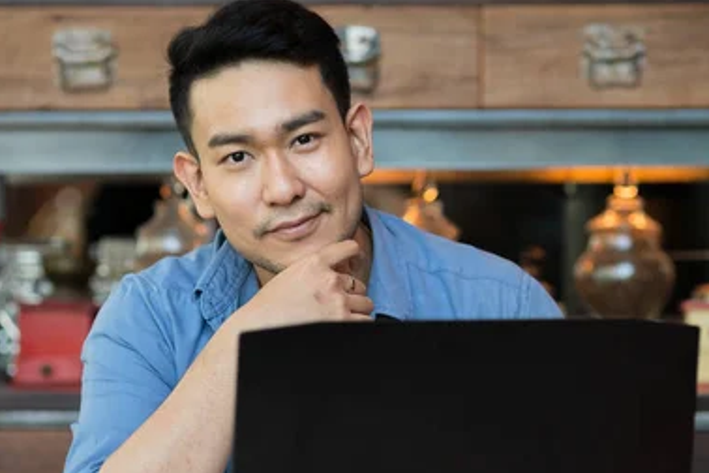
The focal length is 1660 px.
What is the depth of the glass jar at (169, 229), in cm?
325.6
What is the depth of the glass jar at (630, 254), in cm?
324.2
